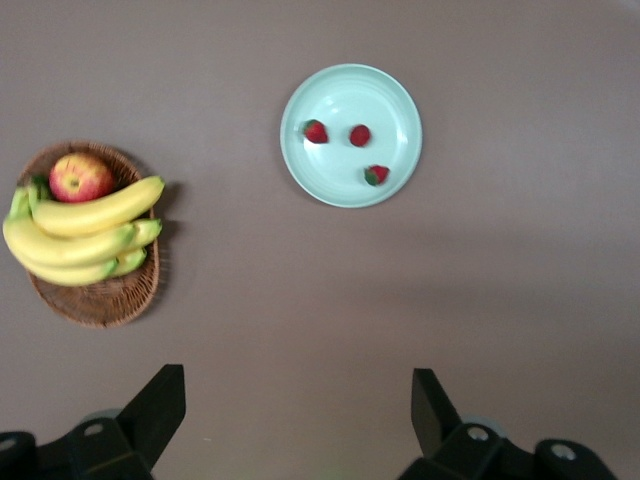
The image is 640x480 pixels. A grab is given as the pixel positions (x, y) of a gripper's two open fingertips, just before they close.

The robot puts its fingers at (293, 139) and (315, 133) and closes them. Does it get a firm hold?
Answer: No

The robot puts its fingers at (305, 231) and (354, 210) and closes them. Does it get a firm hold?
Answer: No

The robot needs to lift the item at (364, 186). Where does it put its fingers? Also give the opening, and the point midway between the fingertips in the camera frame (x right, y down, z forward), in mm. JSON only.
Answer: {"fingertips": [[279, 151], [333, 138]], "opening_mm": 82, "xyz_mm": [-25, -146, 570]}

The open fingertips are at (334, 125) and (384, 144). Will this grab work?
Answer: Yes

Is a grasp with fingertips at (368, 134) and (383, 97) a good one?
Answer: No

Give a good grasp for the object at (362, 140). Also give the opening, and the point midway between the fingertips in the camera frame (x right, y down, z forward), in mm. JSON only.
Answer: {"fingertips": [[344, 124], [372, 149]], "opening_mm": 54, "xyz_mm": [52, -157, 568]}

